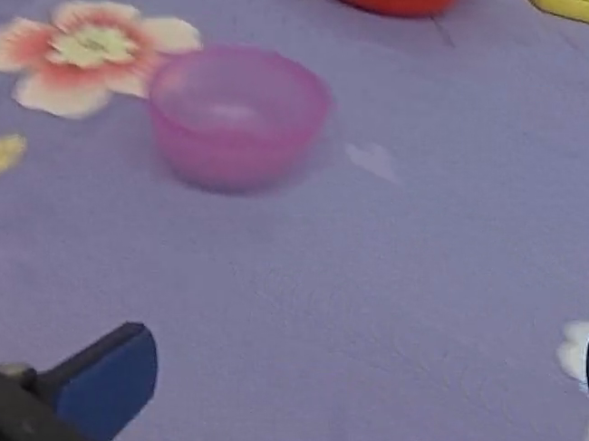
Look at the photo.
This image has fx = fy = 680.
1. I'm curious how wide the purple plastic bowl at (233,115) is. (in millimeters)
92mm.
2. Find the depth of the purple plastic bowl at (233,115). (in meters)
0.398m.
